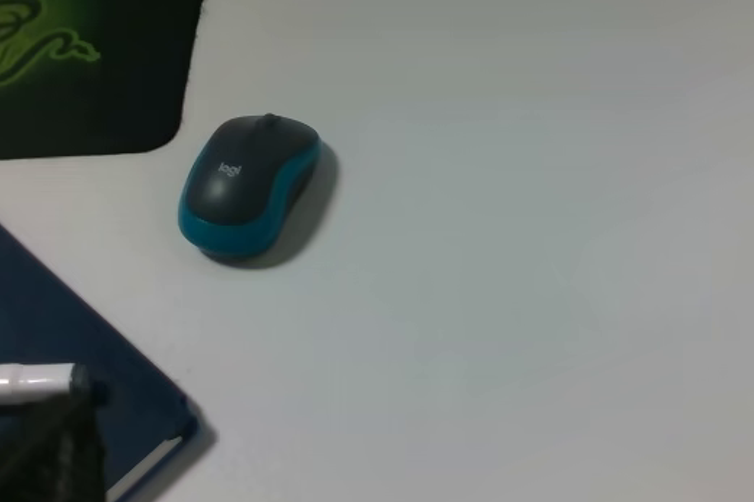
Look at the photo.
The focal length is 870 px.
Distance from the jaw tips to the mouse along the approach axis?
Approx. 30.9 centimetres.
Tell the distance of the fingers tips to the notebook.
Around 35.5 centimetres, I'd say.
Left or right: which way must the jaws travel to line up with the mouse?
Hmm, left.
